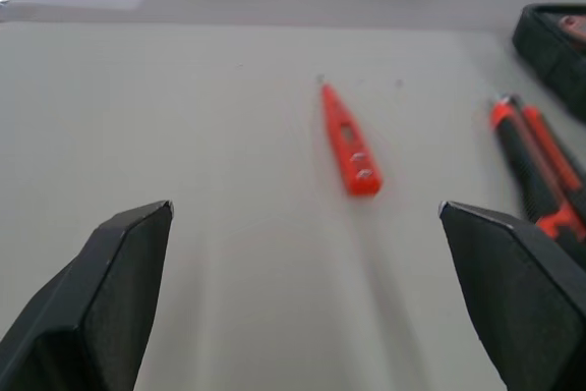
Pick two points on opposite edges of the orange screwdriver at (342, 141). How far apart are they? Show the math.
Real size ≈ 1.7 cm
Edges: (331, 145), (362, 135)
Size in pixels = sqrt((362 - 331)^2 + (145 - 135)^2) = 33 px
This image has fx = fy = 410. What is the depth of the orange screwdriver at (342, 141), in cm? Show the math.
Distance = focal length * real size / size in pixels = 410 * 1.7 / 33 = 21.1 cm
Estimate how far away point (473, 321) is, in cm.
8.6
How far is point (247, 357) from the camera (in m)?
0.143
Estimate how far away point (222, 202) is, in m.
0.193
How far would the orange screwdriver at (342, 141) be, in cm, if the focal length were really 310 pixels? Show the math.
Distance = focal length * real size / size in pixels = 310 * 1.7 / 33 = 16.0 cm
